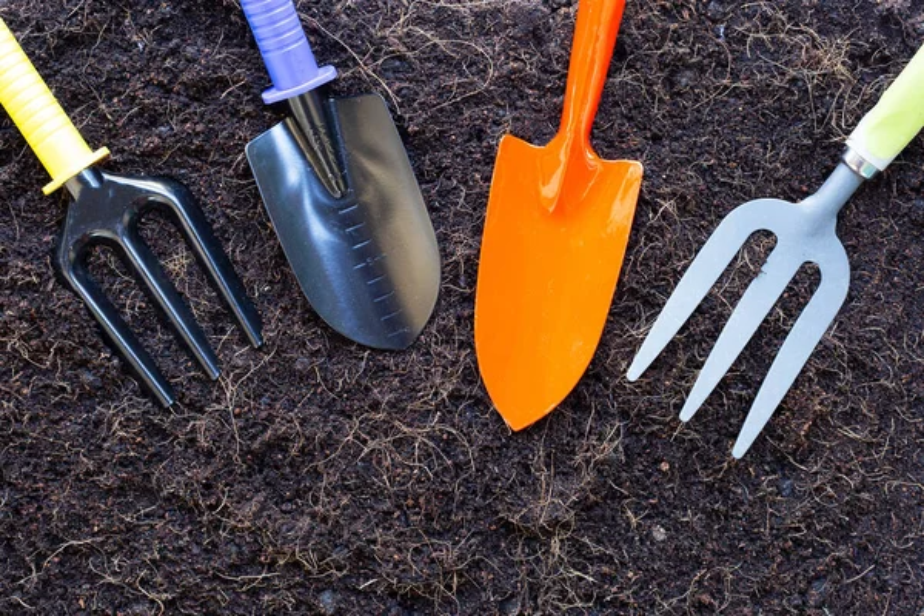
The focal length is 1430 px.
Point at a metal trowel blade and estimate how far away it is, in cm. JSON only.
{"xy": [354, 227], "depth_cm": 65.9}
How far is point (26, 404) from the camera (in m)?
0.659
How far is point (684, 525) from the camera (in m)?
0.672
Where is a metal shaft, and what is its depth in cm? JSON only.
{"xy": [318, 140], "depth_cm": 65.1}
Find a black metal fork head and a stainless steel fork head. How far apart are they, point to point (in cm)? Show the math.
Black metal fork head: pixel (120, 233), depth ≈ 64.3 cm
Stainless steel fork head: pixel (763, 293), depth ≈ 64.7 cm
Offset in the image plane ≈ 29.1 cm
Depth offset = 64.7 − 64.3 = 0.4 cm
Distance = √(offset in the image plane² + depth offset²) = √(29.1² + 0.4²) = 29.1 cm
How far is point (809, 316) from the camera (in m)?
0.650
